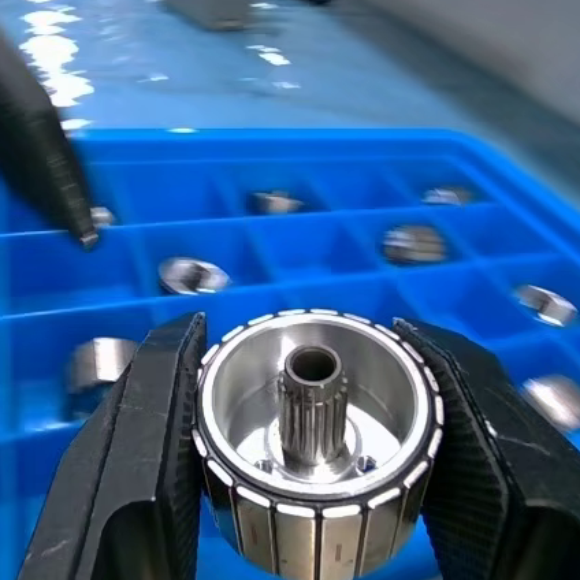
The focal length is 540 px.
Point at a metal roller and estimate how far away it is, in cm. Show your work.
Position in the image: (320, 408)
Edges: (194, 434), (432, 458)
Size in pixels = sqrt((432 - 194)^2 + (458 - 434)^2) = 239 px
Physical size ≈ 3.1 cm
Depth = focal length * physical size / size in pixels = 540 * 3.1 / 239 = 7.0 cm
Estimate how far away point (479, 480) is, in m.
0.065
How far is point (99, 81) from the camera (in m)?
0.475
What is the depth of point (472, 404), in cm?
7.1
